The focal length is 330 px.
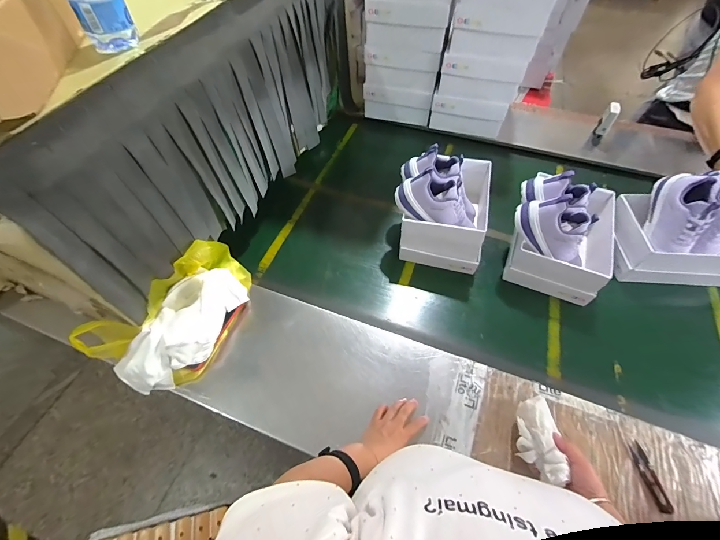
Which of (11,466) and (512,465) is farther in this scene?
(11,466)

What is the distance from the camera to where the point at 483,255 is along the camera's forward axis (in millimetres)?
873

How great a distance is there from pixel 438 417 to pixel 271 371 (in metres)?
0.344

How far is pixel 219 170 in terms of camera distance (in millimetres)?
686

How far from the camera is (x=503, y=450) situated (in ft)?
1.928

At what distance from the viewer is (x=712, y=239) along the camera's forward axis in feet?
2.592

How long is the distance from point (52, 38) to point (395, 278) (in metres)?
0.708

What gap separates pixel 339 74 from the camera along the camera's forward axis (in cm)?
114.4

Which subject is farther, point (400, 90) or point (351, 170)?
point (351, 170)

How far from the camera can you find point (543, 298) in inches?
31.84

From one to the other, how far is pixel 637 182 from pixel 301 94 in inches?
41.45

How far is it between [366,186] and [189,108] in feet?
2.809

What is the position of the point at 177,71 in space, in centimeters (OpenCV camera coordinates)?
(-29.7, -32.2, 53.5)

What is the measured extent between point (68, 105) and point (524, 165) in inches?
45.40

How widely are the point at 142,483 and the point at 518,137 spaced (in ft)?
6.191

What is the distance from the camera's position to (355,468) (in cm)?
46.0

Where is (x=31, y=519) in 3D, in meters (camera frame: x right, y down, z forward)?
(-1.148, 0.871, 1.153)

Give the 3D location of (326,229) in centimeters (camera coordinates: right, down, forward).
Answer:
(-13.0, -15.4, 126.6)

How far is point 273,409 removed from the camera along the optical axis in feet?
2.096

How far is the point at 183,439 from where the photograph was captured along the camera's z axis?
1.268 metres

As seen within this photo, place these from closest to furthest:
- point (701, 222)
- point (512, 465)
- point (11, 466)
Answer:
point (512, 465) → point (701, 222) → point (11, 466)

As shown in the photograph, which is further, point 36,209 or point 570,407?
point 570,407

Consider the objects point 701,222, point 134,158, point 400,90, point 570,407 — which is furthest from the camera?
point 400,90
